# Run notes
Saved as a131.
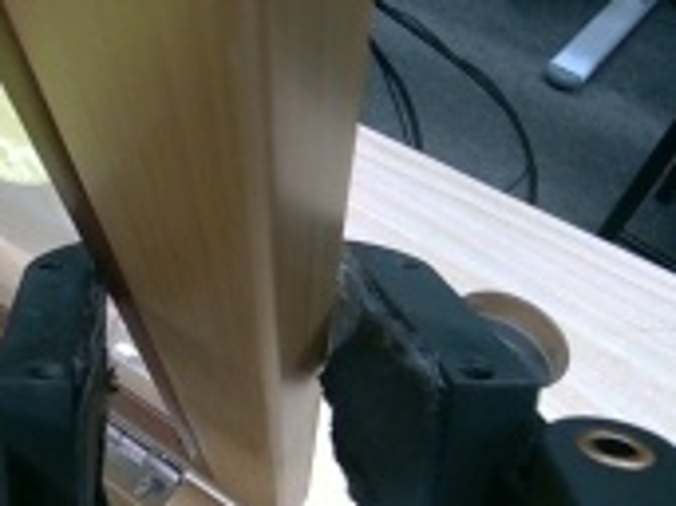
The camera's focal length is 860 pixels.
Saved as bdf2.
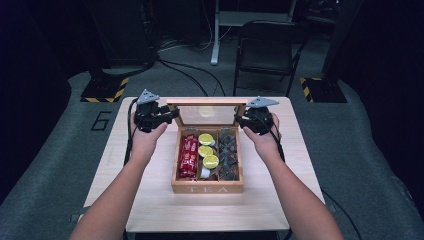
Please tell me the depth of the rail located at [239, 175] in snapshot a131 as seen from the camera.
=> 64 millimetres
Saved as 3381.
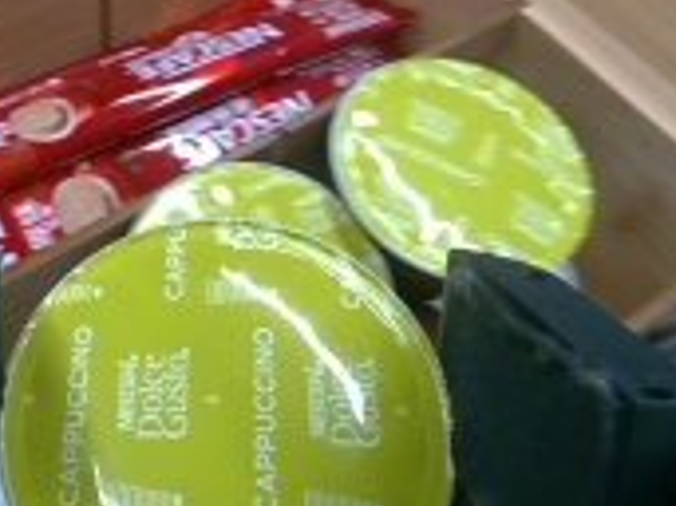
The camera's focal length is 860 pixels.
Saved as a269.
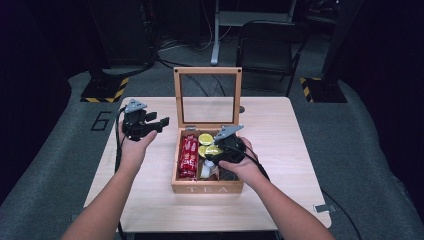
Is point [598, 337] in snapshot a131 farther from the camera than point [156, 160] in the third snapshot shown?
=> yep
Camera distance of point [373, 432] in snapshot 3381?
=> 88 millimetres
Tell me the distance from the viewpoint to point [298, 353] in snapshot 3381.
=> 89 millimetres
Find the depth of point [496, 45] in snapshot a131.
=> 1741 millimetres
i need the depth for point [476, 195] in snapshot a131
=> 434 millimetres
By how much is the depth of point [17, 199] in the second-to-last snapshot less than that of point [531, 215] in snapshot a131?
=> 255 millimetres
